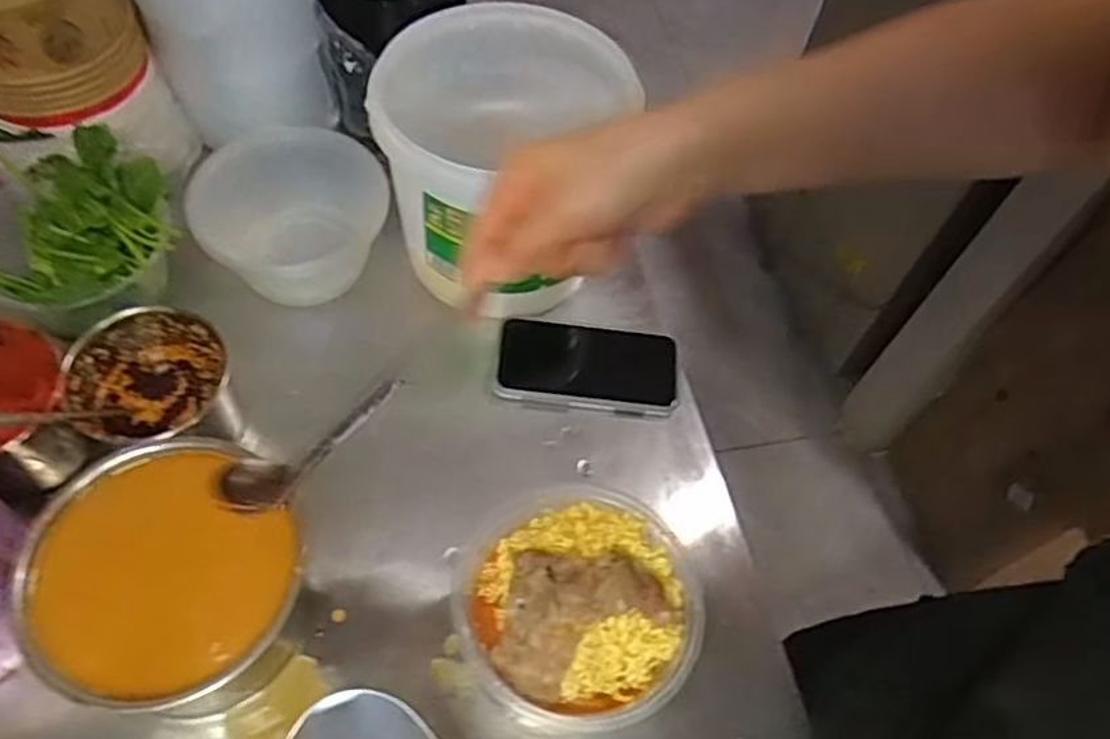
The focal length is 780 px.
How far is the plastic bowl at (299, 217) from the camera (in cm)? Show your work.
Endpoints: (183, 210), (389, 210)
True size ≈ 19.1 cm
Size in pixels = 389 - 183 = 206 px
Distance = focal length × true size / size in pixels = 780 × 19.1 / 206 = 72.3 cm
